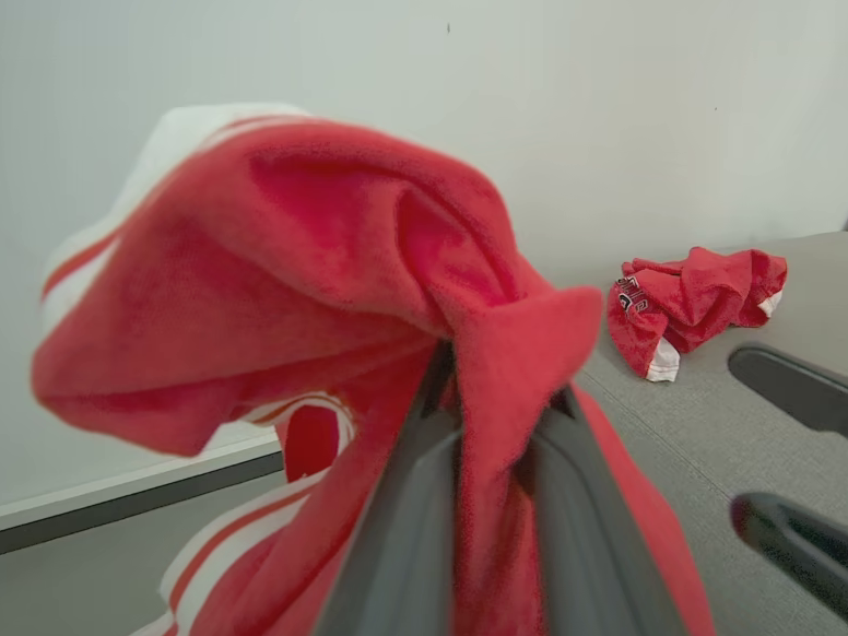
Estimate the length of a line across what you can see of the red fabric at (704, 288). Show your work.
Physical size ≈ 18.5 cm
Opposite edges: (610, 330), (777, 256)
Apparent size = √((777 - 610)² + (330 - 256)²) = 183 px
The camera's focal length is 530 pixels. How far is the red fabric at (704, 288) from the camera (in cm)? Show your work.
Depth = focal length · physical size / apparent size = 530 · 18.5 / 183 = 53.6 cm
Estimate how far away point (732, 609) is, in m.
0.410
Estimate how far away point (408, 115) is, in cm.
61.3
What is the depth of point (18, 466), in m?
0.550
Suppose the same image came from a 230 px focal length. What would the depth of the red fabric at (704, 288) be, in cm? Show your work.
Depth = focal length · physical size / apparent size = 230 · 18.5 / 183 = 23.3 cm
